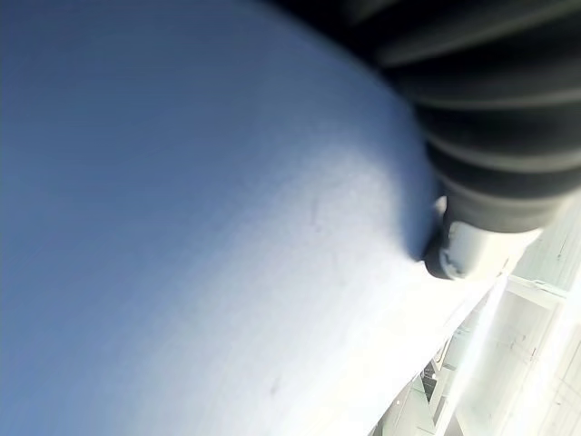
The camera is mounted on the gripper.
Input: Is the gap between the camera and the surface at x=532, y=182 smaller than 11 centimetres?
Output: yes
Input: depth of the surface at x=262, y=140
Use cm. No need to be exact.
Output: approximately 5 centimetres
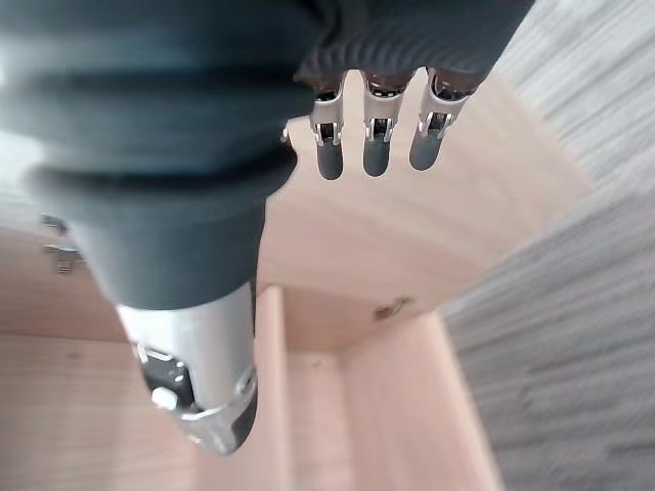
Input: Is the gap between the camera and the surface at x=130, y=306 smaller than 10 centimetres?
Output: yes
Input: depth of the surface at x=243, y=275
Use cm. No need to be exact.
Output: approximately 7 centimetres
